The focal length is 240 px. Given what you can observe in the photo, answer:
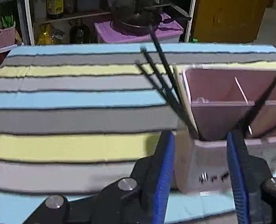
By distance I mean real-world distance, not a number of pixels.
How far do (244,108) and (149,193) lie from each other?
0.217 metres

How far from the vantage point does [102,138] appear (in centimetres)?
37.4

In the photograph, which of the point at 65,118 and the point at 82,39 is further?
the point at 82,39

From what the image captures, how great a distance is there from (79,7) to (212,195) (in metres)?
1.462

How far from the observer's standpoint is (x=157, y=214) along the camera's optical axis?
0.258 ft

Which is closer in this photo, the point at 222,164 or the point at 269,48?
the point at 222,164

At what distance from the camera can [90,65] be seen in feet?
1.703

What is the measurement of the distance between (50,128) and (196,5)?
1.494m

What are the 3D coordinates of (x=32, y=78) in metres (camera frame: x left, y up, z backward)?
(0.223, 0.060, -0.474)

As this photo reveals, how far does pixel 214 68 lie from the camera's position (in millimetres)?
283

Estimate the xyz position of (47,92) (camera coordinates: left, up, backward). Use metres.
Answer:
(0.172, 0.031, -0.441)

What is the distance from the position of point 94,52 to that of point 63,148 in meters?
0.289

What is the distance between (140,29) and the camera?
53.47 inches

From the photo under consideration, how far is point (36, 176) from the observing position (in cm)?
32.0

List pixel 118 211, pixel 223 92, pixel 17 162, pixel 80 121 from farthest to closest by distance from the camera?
pixel 80 121
pixel 17 162
pixel 223 92
pixel 118 211

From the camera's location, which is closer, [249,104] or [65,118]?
[249,104]

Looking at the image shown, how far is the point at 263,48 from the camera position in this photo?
2.027 feet

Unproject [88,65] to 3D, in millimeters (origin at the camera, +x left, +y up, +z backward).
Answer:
(111, 97, -522)

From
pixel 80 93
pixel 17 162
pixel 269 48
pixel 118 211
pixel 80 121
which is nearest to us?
pixel 118 211

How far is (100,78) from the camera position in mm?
484

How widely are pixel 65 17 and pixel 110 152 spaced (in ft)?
4.312

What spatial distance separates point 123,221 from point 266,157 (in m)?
0.246

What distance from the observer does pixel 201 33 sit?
1.722 meters
